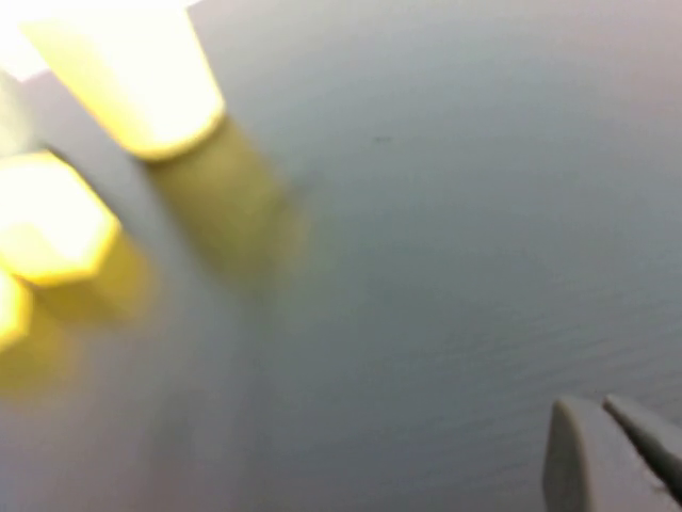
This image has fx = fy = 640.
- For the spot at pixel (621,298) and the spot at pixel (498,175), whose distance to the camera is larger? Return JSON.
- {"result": "spot at pixel (498,175)"}
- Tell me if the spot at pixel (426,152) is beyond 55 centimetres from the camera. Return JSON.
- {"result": false}
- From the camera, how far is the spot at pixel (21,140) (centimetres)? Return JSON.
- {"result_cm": 39.5}
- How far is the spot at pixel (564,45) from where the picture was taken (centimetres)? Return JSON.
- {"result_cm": 26.3}
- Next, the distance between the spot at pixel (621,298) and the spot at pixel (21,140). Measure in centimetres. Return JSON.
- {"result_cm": 35.7}
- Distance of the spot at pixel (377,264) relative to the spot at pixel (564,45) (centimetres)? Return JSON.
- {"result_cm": 12.7}
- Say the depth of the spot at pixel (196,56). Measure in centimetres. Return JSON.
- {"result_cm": 32.5}
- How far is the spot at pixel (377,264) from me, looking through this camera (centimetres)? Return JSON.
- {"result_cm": 21.8}
